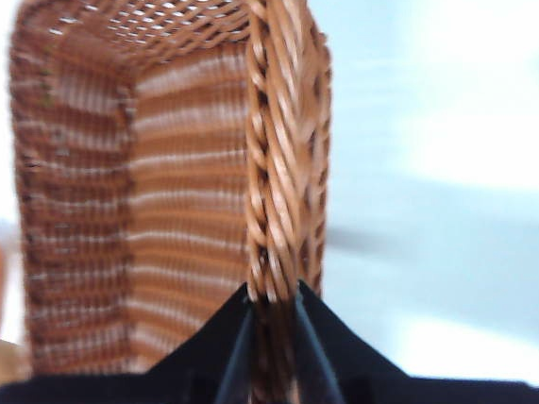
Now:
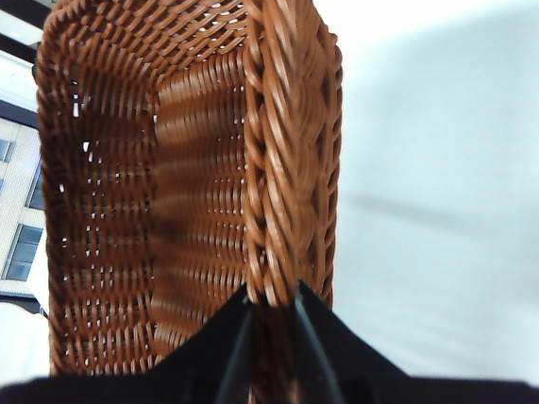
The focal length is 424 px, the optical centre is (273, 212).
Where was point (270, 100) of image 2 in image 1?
moved
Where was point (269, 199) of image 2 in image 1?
moved
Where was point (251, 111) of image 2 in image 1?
moved
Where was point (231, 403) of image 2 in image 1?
on the gripper
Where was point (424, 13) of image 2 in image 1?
out of view
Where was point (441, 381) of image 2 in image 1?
on the gripper
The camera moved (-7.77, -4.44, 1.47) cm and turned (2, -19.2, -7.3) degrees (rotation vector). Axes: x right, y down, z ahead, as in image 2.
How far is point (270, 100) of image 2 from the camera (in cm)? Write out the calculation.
In image 1: it moved, so can't triangulate
Depth by eye ≈ 11.2 cm
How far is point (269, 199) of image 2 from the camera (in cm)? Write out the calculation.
In image 1: it moved, so can't triangulate
Depth by eye ≈ 11.3 cm
